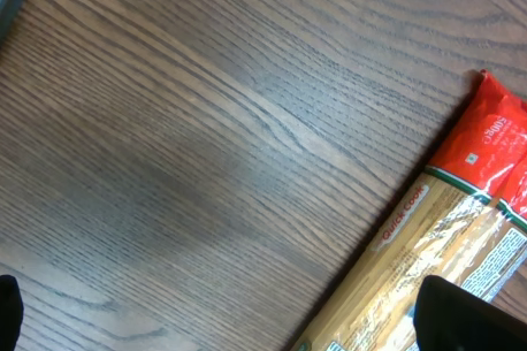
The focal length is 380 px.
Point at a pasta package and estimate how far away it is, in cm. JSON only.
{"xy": [489, 196], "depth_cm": 21.7}
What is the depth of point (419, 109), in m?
0.235
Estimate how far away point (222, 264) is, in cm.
24.3
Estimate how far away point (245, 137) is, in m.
0.232
